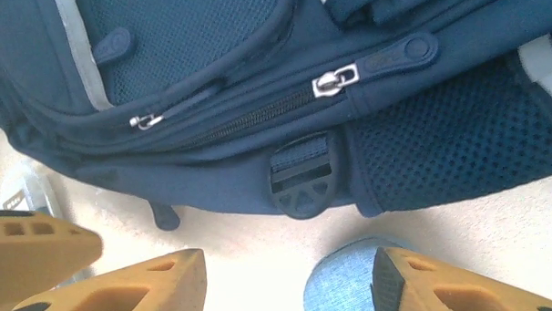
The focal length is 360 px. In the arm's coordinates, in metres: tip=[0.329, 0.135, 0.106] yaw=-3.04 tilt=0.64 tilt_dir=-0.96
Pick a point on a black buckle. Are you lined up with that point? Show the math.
Black buckle: pixel (301, 185)
Where the gripper would land if it went straight down: (356, 217)
Offset right in the image ~ -0.010 m
Offset up in the image ~ 0.018 m
Image right, in the arm's axes = (cos(yaw), sin(yaw)) = (cos(-3.04), sin(-3.04)) = (-0.995, -0.101)
Image up, in the arm's axes = (-sin(yaw), cos(yaw)) = (0.101, -0.995)
Move = offset right * image right + offset up * image up = -0.010 * (-0.995, -0.101) + 0.018 * (0.101, -0.995) = (0.012, -0.017) m
Goal = tip + move = (0.329, 0.135) + (0.012, -0.017) = (0.341, 0.118) m
Distance to move = sqrt(0.012**2 + (-0.017)**2) = 0.021 m
Lined up (within 0.02 m)? 0.021 >= 0.02, so no
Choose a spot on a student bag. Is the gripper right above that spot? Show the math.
Student bag: pixel (183, 28)
Where the gripper would land if it went straight down: (356, 217)
Offset right in the image ~ -0.057 m
Offset up in the image ~ 0.081 m
Image right, in the arm's axes = (cos(yaw), sin(yaw)) = (cos(-3.04), sin(-3.04)) = (-0.995, -0.101)
Image up, in the arm's axes = (-sin(yaw), cos(yaw)) = (0.101, -0.995)
Move = offset right * image right + offset up * image up = -0.057 * (-0.995, -0.101) + 0.081 * (0.101, -0.995) = (0.065, -0.075) m
Goal = tip + move = (0.329, 0.135) + (0.065, -0.075) = (0.394, 0.060) m
Distance to move = sqrt(0.065**2 + (-0.075)**2) = 0.099 m
Lined up (within 0.02 m)? 0.099 >= 0.02, so no
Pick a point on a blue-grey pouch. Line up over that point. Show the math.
Blue-grey pouch: pixel (339, 306)
Where the gripper would land if it went straight down: (356, 217)
Offset right in the image ~ -0.002 m
Offset up in the image ~ -0.034 m
Image right, in the arm's axes = (cos(yaw), sin(yaw)) = (cos(-3.04), sin(-3.04)) = (-0.995, -0.101)
Image up, in the arm's axes = (-sin(yaw), cos(yaw)) = (0.101, -0.995)
Move = offset right * image right + offset up * image up = -0.002 * (-0.995, -0.101) + (-0.034) * (0.101, -0.995) = (-0.001, 0.034) m
Goal = tip + move = (0.329, 0.135) + (-0.001, 0.034) = (0.328, 0.169) m
Distance to move = sqrt((-0.001)**2 + 0.034**2) = 0.034 m
Already lined up (within 0.02 m)? 0.034 >= 0.02, so no
